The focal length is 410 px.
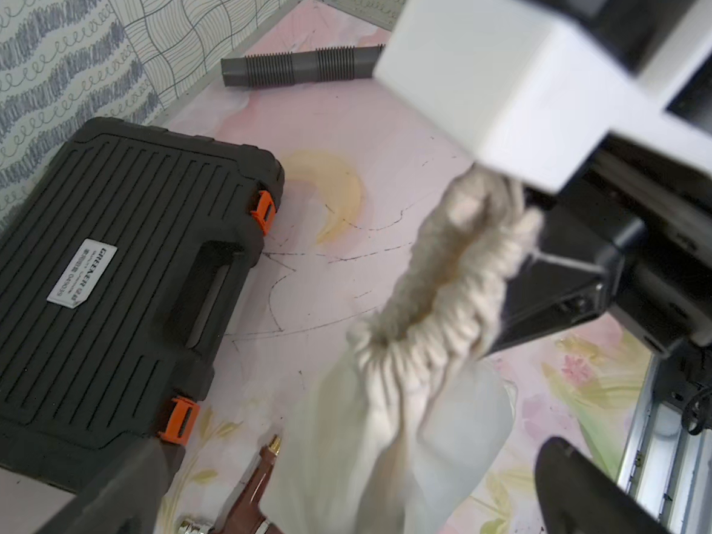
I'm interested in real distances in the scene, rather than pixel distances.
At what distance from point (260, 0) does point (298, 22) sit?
7.6 centimetres

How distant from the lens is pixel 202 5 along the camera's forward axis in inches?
23.79

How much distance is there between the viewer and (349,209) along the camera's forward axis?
0.546 meters

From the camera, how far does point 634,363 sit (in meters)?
0.459

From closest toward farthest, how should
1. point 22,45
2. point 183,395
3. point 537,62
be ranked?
point 537,62, point 183,395, point 22,45

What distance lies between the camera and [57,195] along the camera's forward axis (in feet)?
1.538

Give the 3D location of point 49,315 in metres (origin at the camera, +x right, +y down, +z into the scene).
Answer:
(-0.306, 0.044, 0.407)

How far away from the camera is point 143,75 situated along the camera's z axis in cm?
58.1

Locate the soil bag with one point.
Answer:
[380, 444]

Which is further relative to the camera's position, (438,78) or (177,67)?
(177,67)

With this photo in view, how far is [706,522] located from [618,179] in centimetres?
44.5

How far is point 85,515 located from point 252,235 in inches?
15.94

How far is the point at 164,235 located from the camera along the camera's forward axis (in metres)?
0.444

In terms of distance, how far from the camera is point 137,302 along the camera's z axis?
16.29 inches

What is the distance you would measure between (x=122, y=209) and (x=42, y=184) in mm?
111

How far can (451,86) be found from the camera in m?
0.060

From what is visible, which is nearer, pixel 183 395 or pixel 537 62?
pixel 537 62

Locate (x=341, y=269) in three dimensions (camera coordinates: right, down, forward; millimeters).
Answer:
(-19, 0, 511)

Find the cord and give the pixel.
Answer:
(565, 263)

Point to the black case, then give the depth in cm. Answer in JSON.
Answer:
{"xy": [59, 318], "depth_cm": 40.8}
